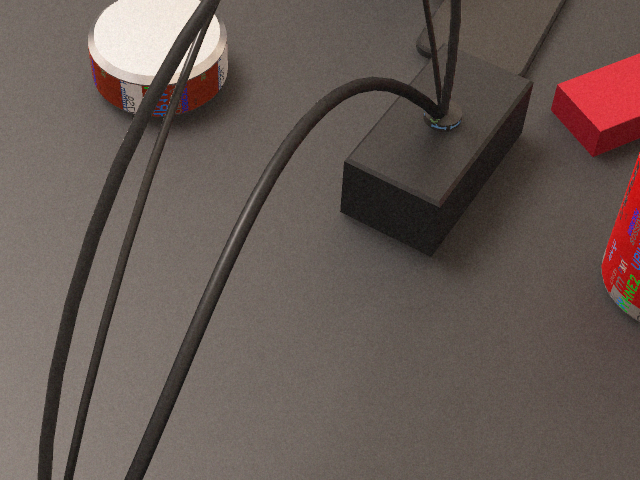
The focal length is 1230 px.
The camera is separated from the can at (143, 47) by 74.6 cm.
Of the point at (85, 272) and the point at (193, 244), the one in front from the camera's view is the point at (85, 272).
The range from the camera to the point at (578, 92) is 75.3 cm.
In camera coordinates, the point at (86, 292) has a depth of 67.4 cm.
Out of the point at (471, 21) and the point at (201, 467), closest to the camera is the point at (201, 467).
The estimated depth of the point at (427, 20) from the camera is 66.8 cm.
